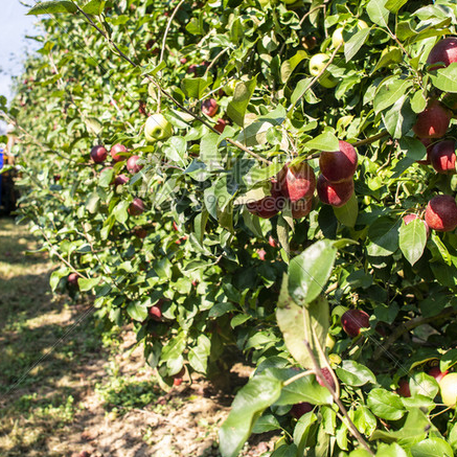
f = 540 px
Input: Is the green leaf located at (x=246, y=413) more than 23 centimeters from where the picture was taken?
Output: yes
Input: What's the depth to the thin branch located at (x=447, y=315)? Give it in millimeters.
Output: 1014 millimeters from the camera.
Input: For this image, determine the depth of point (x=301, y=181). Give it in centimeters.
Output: Looks like 74.5 centimeters.
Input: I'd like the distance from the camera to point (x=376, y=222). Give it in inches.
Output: It's about 34.9 inches away.
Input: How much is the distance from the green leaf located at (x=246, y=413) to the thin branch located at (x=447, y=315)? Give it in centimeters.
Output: About 63.9 centimeters apart.
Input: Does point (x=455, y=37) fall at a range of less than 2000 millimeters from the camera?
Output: yes
